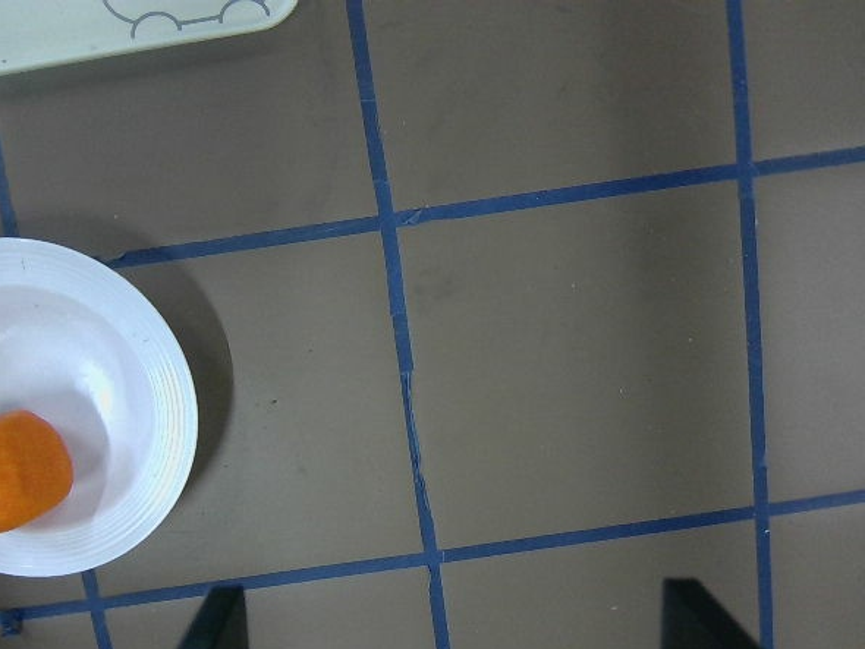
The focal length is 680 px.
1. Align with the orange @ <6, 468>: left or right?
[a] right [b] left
b
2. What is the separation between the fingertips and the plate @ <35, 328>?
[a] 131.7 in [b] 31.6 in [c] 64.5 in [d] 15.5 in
d
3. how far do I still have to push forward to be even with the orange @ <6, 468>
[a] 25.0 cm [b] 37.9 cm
a
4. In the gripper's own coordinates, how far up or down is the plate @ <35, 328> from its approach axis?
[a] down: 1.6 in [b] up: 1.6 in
b
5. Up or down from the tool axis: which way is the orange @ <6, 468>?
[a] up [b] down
b
